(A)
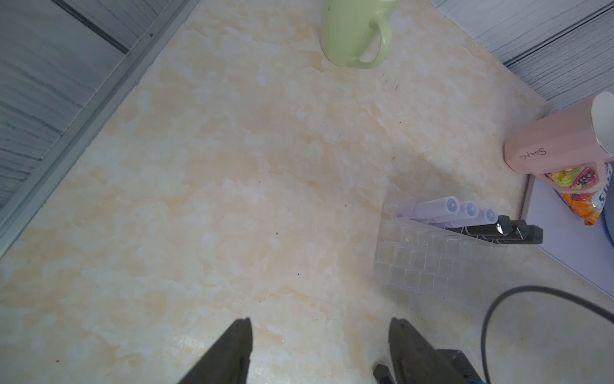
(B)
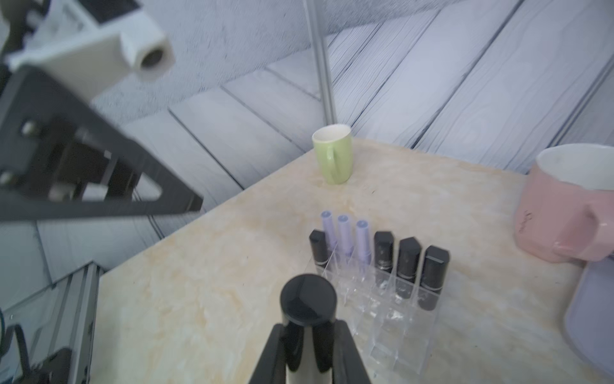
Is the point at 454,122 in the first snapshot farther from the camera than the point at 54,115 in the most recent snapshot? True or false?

True

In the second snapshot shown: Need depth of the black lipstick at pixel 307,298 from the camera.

7.7 centimeters

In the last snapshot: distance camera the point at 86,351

30.6 centimeters

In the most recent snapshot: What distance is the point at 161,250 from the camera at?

43.2 centimeters

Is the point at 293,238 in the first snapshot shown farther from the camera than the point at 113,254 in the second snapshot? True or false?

False

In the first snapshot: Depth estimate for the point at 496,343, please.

31.5 centimeters

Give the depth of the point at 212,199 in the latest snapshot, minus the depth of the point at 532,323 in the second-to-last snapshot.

22.4 centimeters

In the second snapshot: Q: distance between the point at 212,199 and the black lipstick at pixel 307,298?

54.1 centimeters

